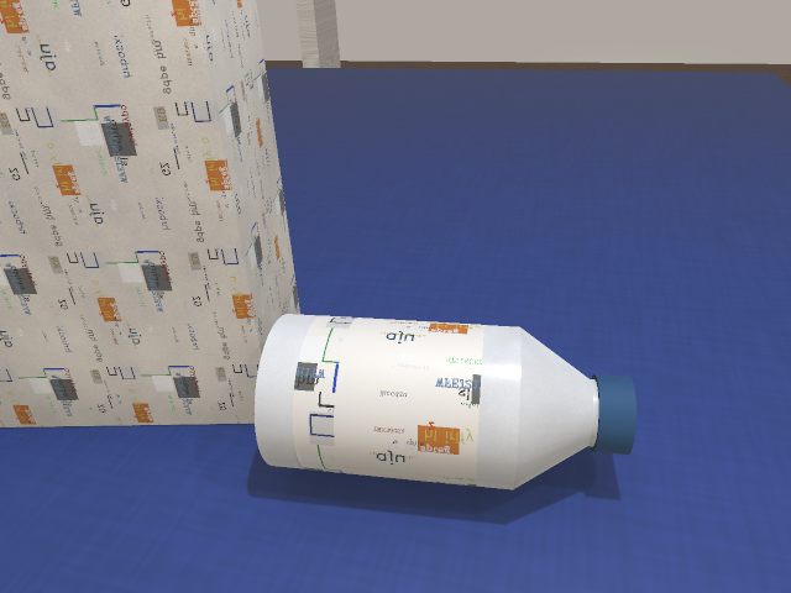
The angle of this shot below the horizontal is 31 degrees.
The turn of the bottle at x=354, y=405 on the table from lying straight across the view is 10 degrees.
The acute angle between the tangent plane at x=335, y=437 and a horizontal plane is 81 degrees.
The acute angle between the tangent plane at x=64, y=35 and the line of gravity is 0 degrees.
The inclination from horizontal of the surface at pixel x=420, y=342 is 8 degrees.
